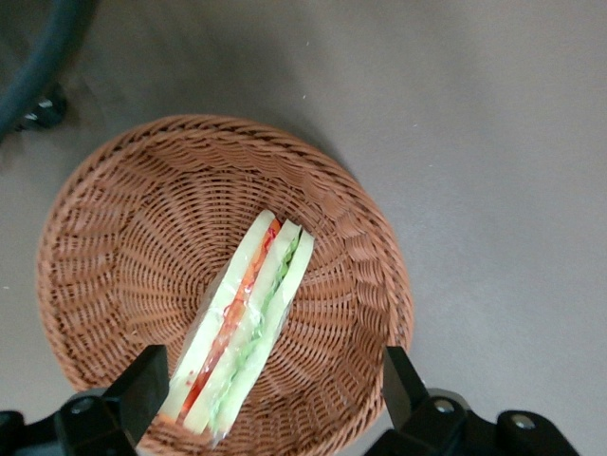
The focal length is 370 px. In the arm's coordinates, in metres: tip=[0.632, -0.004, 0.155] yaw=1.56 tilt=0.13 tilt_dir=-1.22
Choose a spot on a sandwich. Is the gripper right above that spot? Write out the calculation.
Sandwich: at (249, 318)
Where the gripper would land: (305, 275)
Offset right in the picture ≈ -0.033 m
Offset up in the picture ≈ -0.018 m
Picture right, in the arm's axes = (cos(yaw), sin(yaw)) = (cos(1.56), sin(1.56)) = (0.011, 1.000)
Picture up, in the arm's axes = (-sin(yaw), cos(yaw)) = (-1.000, 0.011)
Move = offset right × picture right + offset up × picture up = -0.033 × (0.011, 1.000) + (-0.018) × (-1.000, 0.011) = (0.018, -0.033) m
Target = tip + move = (0.632, -0.004) + (0.018, -0.033) = (0.650, -0.037) m
Distance to move = √(0.018² + (-0.033)²) = 0.038 m
Lined up (within 0.02 m)? 0.038 ≥ 0.02, so no
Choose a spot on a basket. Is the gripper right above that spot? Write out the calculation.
Basket: at (114, 218)
Where the gripper would land: (305, 275)
Offset right in the picture ≈ -0.165 m
Offset up in the picture ≈ 0.034 m
Picture right, in the arm's axes = (cos(yaw), sin(yaw)) = (cos(1.56), sin(1.56)) = (0.011, 1.000)
Picture up, in the arm's axes = (-sin(yaw), cos(yaw)) = (-1.000, 0.011)
Move = offset right × picture right + offset up × picture up = -0.165 × (0.011, 1.000) + 0.034 × (-1.000, 0.011) = (-0.036, -0.165) m
Target = tip + move = (0.632, -0.004) + (-0.036, -0.165) = (0.596, -0.169) m
Distance to move = √((-0.036)² + (-0.165)²) = 0.169 m
Lined up (within 0.02 m)? 0.169 ≥ 0.02, so no
